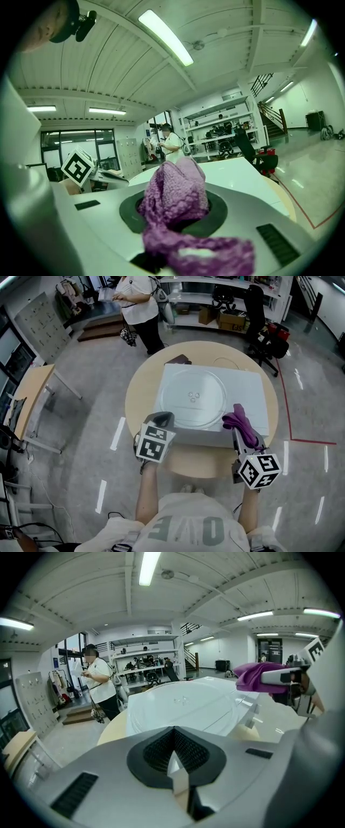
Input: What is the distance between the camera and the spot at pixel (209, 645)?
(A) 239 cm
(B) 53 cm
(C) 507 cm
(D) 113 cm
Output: (C) 507 cm
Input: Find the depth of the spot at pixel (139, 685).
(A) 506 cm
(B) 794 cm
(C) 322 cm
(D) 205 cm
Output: (D) 205 cm
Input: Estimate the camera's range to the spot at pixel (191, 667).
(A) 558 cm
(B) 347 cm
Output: (A) 558 cm
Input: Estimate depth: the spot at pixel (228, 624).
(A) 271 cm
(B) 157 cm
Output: (A) 271 cm
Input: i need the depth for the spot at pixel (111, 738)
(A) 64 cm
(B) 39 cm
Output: (B) 39 cm
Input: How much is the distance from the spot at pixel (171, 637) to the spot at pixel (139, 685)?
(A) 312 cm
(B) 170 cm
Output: (B) 170 cm
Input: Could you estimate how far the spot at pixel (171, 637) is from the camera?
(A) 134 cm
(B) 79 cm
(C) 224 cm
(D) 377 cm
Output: (C) 224 cm
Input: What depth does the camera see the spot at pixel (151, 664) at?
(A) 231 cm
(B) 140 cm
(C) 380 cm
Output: (A) 231 cm
